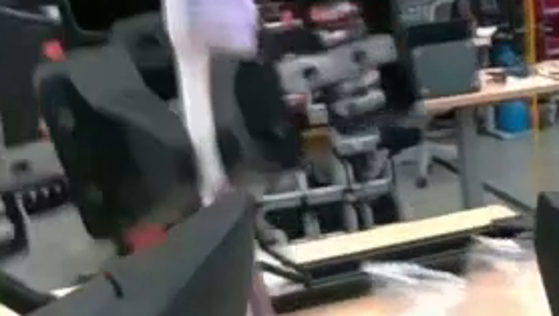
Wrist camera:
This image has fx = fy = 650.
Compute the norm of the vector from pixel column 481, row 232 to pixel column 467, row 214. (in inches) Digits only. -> 4.0
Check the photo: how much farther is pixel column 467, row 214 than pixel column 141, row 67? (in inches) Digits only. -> 24.4
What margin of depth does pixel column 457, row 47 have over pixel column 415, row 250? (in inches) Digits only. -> 59.7
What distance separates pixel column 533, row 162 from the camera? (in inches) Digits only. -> 152.0
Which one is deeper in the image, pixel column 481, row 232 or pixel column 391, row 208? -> pixel column 391, row 208
